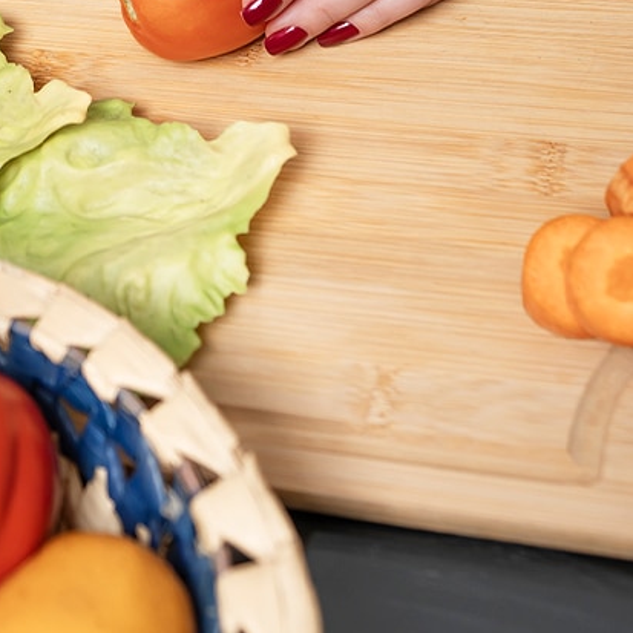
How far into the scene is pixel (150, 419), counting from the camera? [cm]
51.6
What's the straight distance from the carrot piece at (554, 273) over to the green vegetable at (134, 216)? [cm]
14.0
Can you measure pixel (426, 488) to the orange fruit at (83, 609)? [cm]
13.2
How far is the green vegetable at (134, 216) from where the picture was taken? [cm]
63.8
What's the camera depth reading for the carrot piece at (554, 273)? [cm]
58.7
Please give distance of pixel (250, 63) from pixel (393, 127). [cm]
6.1
